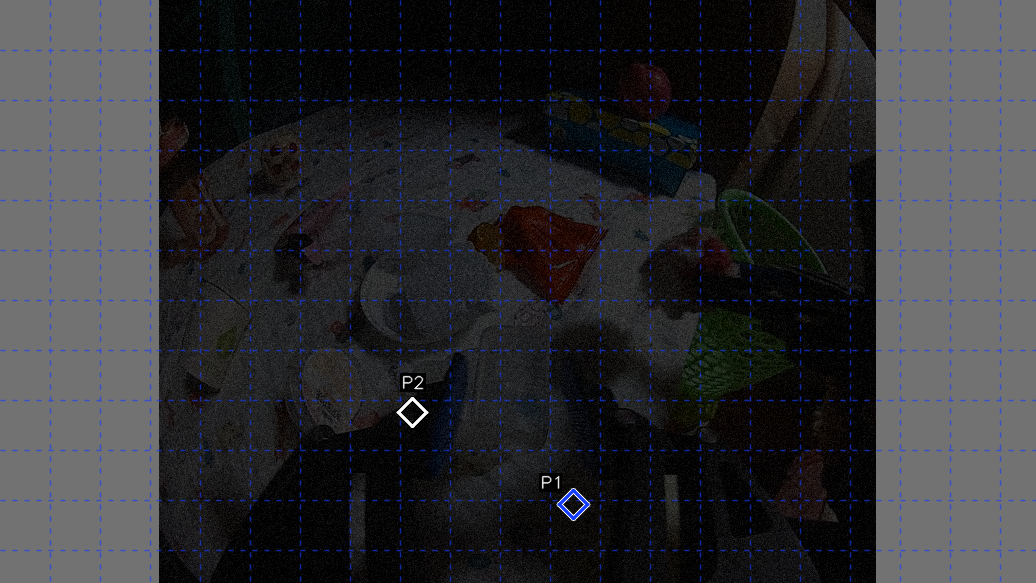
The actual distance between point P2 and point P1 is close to 0.129 m.
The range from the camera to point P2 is 0.079 m.
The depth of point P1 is 0.138 m.
